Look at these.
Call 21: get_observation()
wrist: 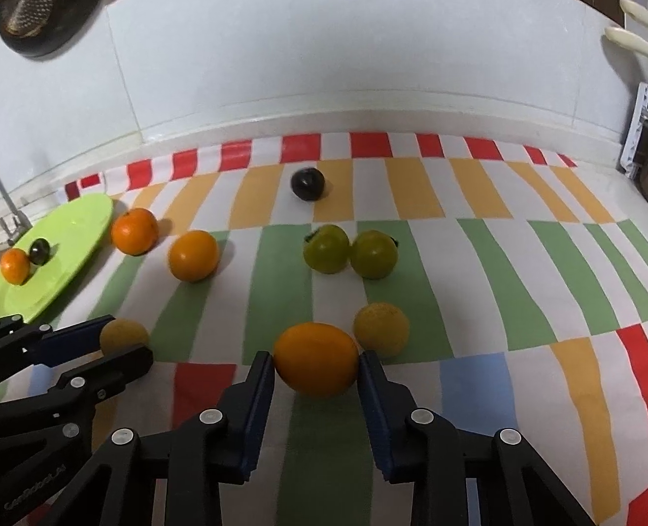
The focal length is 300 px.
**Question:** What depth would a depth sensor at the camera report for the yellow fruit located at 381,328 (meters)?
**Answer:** 0.132 metres.

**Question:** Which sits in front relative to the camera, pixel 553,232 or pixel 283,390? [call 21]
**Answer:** Pixel 283,390.

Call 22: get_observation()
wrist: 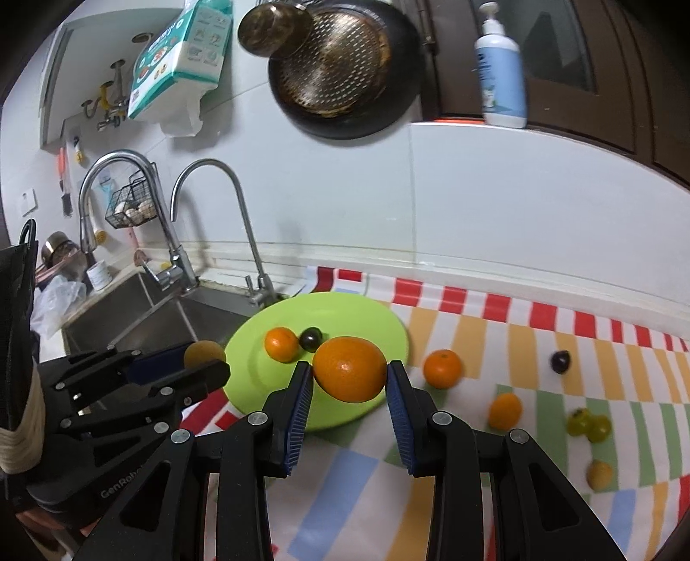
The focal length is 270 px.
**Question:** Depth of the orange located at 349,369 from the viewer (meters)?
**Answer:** 0.110 metres.

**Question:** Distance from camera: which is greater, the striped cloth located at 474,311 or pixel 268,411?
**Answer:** The striped cloth located at 474,311.

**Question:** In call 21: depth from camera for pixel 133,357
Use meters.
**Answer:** 0.123 metres.

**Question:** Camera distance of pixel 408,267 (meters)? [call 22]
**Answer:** 0.383 metres.

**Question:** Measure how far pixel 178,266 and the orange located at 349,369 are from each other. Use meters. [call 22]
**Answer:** 0.563 metres.

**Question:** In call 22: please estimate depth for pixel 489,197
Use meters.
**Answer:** 0.288 metres.

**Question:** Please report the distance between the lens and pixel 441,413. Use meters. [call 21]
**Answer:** 0.118 metres.

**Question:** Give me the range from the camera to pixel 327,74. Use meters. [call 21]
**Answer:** 0.285 metres.

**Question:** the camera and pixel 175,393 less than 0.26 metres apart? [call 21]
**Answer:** Yes.

